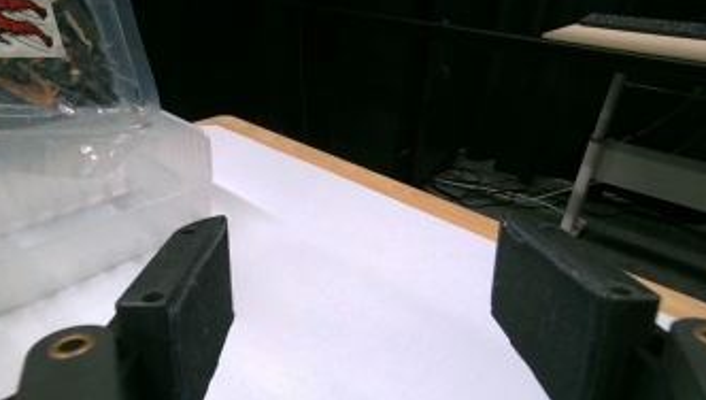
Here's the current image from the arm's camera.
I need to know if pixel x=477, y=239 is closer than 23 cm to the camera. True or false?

false

